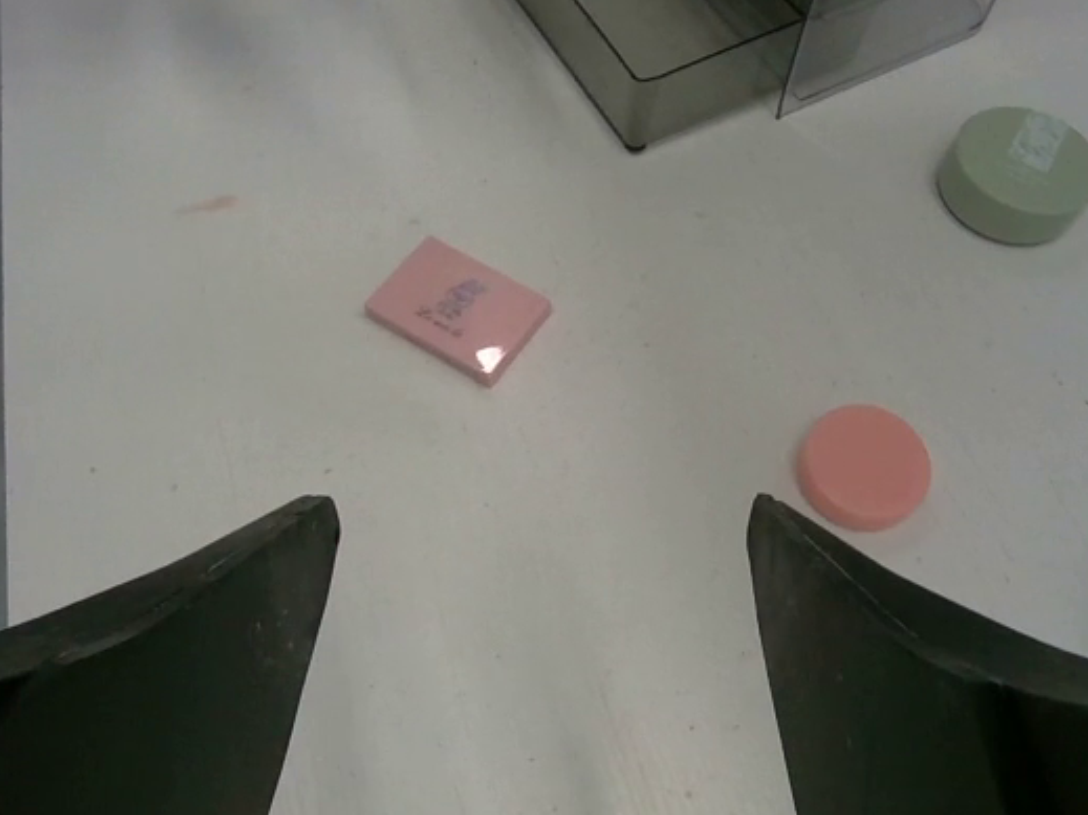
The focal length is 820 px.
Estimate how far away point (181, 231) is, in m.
0.419
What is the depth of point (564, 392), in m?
0.383
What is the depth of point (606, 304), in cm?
40.7
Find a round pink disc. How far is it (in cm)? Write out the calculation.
Pixel: (864, 470)
Edges: (818, 422), (909, 512)
Size in pixels = sqrt((909 - 818)^2 + (512 - 422)^2) = 128 px
True size ≈ 5.3 cm
Distance = focal length * true size / size in pixels = 820 * 5.3 / 128 = 34.0 cm
